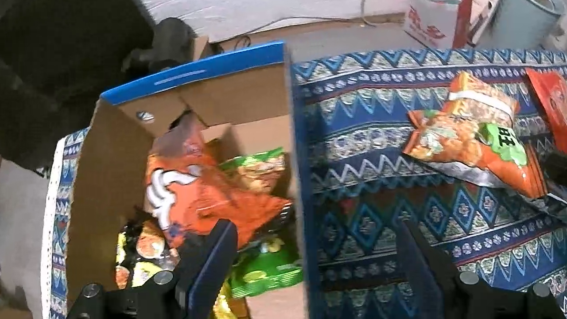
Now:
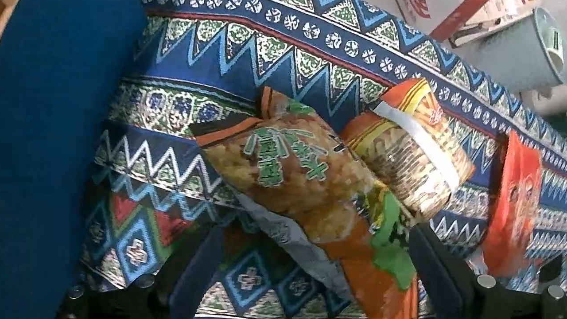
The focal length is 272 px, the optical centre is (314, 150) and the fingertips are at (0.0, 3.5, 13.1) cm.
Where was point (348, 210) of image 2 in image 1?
[474, 142]
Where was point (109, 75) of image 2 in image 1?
[302, 143]
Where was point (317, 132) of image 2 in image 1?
[443, 119]
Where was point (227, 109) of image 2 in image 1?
[384, 129]
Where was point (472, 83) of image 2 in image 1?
[489, 58]
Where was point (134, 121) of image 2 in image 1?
[332, 158]
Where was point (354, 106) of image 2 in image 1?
[438, 104]
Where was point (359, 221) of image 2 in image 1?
[481, 145]
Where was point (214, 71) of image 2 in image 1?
[366, 115]
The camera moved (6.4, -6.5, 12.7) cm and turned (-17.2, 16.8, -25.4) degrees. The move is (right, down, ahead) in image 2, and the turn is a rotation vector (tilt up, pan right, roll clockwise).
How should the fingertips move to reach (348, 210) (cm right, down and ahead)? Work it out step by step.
In image 1: (474, 142)
Lens distortion: too large to triangulate
Estimated depth ≈ 13.0 cm
Right of the camera = (x - centre x) * depth / focal length = (348 - 314) * 13.0 / 272 = 1.6 cm
Down from the camera = (y - centre y) * depth / focal length = (210 - 150) * 13.0 / 272 = 2.9 cm
From the fingertips = (right, down, depth) - fingertips = (1.6, 2.9, 13.0) - (0.0, 3.5, 13.1) = (1.6, -0.6, -0.1) cm
Between the fingers? yes
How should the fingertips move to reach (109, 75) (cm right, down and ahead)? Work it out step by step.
In image 1: (302, 143)
Lens distortion: too large to triangulate
Estimated depth ≈ 12.5 cm
Right of the camera ≈ -12.4 cm
Down from the camera ≈ -4.5 cm
From the fingertips = (right, down, depth) - fingertips = (-12.4, -4.5, 12.5) - (0.0, 3.5, 13.1) = (-12.4, -8.0, -0.6) cm
Between the fingers? no
